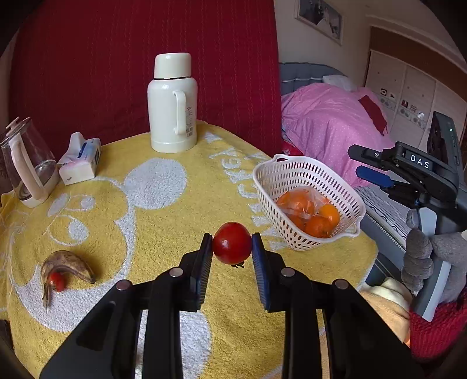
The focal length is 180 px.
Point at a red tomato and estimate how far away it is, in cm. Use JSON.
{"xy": [232, 243], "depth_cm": 11.0}
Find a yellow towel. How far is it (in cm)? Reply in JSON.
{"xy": [163, 222], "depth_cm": 26.3}
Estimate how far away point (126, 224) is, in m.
0.249
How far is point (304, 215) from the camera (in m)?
0.246
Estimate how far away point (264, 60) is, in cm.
93.9
